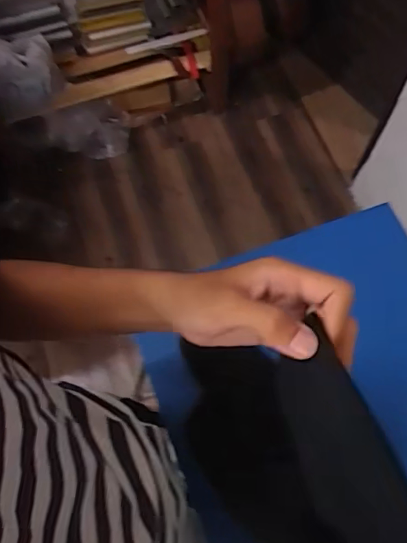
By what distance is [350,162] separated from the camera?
6.480ft

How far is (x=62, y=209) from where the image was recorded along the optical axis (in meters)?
1.793

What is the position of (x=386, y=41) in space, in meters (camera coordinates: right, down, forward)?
(0.645, -0.812, 1.695)

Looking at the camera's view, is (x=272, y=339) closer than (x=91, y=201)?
Yes

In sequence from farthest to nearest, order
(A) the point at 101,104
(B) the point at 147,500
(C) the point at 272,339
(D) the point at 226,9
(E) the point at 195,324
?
(A) the point at 101,104, (D) the point at 226,9, (B) the point at 147,500, (E) the point at 195,324, (C) the point at 272,339

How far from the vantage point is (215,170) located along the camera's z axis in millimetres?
1778

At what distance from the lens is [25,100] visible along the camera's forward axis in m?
1.524

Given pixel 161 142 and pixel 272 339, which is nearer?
pixel 272 339

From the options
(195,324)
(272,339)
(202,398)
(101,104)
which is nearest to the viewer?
(272,339)

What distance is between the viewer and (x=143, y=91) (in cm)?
186.7

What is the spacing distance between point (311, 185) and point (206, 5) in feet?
2.365

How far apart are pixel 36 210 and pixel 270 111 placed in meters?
0.977

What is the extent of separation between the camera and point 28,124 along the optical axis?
1.706m

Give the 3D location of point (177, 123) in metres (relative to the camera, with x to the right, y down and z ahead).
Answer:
(-0.098, -0.558, 1.850)

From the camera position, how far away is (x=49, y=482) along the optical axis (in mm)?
355

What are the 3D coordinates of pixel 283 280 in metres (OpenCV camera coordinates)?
(0.049, 0.005, 0.301)

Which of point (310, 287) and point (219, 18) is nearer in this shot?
point (310, 287)

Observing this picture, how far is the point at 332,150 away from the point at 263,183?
356 mm

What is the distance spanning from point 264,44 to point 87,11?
2.014 ft

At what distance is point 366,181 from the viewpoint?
5.303ft

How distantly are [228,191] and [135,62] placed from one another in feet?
1.774

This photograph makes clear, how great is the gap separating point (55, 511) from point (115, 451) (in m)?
0.135

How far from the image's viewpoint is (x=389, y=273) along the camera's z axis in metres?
0.904
